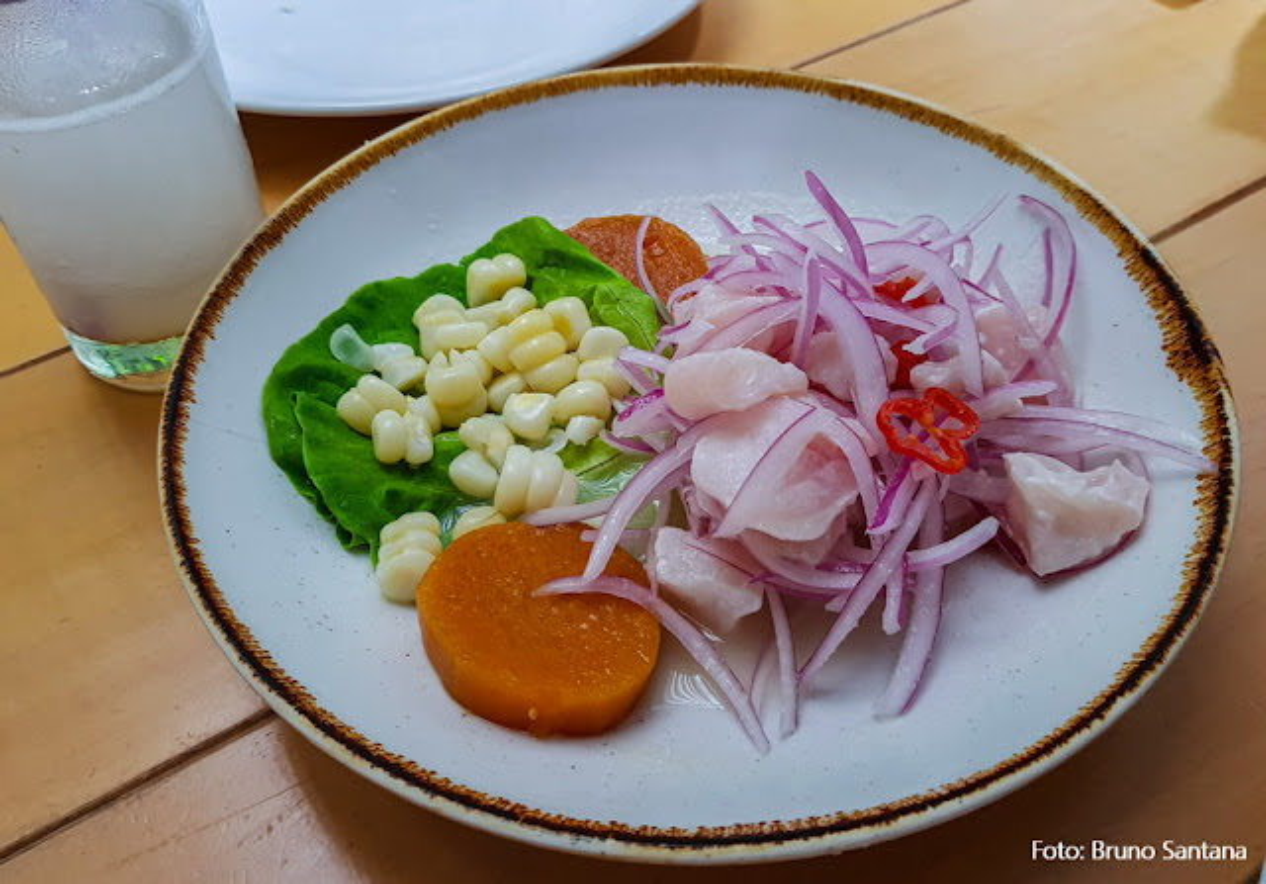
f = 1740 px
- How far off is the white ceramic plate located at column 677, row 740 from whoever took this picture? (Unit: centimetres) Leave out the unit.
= 40.4
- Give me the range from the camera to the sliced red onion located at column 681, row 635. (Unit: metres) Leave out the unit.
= 0.422
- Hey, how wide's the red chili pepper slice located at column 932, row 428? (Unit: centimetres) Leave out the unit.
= 2.3
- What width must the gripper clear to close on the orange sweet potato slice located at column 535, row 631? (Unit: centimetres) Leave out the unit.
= 5.8
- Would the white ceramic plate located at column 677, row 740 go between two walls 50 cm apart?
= Yes
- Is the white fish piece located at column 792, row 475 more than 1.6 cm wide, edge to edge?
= Yes
